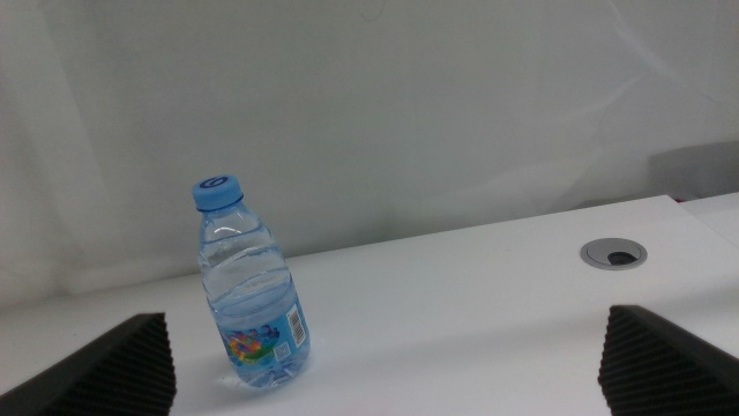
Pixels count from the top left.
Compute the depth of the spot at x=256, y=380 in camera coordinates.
40.2 cm.
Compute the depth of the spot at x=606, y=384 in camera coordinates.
11.8 cm.
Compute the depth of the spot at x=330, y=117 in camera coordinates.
55.0 cm.
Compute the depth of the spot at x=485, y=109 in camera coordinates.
56.4 cm.
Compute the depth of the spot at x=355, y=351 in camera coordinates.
43.0 cm.
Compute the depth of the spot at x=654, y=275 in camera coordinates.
45.0 cm.
